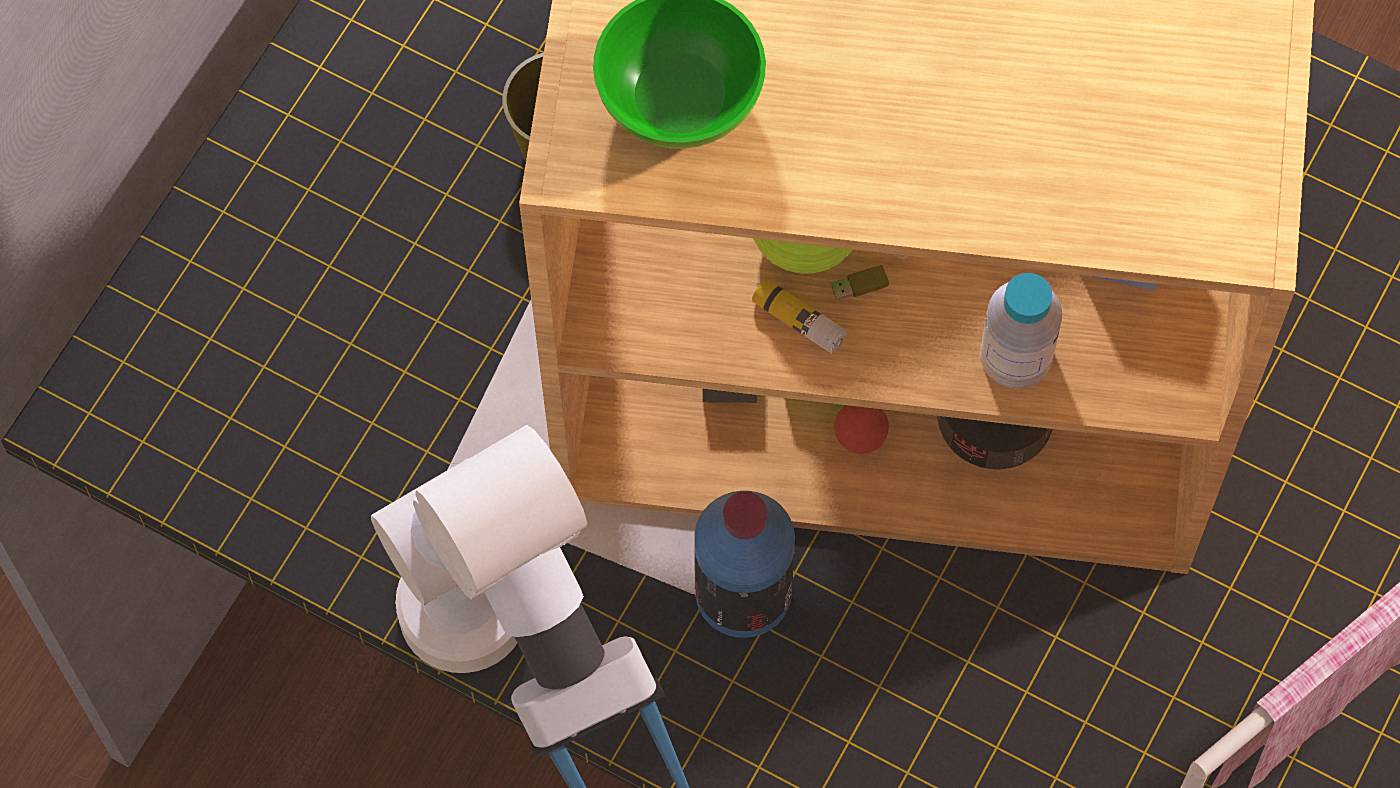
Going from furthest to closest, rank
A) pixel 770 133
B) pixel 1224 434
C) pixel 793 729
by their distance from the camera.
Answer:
pixel 793 729 → pixel 1224 434 → pixel 770 133

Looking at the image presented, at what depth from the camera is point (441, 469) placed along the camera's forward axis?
2.520 meters

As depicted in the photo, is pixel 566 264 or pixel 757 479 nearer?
pixel 566 264

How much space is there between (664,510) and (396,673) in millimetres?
984

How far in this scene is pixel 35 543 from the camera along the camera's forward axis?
2.860 meters

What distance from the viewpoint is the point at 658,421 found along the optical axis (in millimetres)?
2519

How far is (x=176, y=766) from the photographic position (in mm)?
3389

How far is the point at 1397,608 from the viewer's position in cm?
209.3

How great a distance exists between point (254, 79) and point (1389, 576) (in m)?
0.938

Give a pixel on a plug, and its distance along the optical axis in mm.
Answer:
(860, 283), 2283 mm

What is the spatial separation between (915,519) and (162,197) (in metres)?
0.695

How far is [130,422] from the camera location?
99.81 inches

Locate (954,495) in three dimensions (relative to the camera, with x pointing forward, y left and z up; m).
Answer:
(2.495, -0.185, -0.074)

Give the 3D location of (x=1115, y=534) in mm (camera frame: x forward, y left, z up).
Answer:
(2483, -301, -102)

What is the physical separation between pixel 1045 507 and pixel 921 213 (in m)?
0.502

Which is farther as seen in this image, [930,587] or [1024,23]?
[930,587]

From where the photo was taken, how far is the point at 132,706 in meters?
3.309

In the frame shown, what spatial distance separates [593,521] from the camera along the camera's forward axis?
2502 mm
